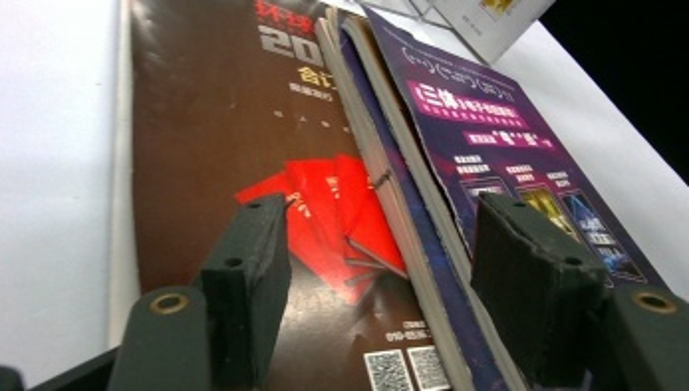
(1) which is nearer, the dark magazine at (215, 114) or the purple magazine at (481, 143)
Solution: The dark magazine.
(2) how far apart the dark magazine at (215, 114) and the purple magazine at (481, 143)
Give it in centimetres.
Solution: 15.4 cm.
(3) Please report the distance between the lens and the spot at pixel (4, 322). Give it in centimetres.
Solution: 11.2 cm.
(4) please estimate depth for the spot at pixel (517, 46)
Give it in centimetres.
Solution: 49.7 cm.
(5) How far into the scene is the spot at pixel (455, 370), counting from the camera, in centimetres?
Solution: 16.0 cm.
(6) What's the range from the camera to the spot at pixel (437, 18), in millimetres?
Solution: 406 mm.
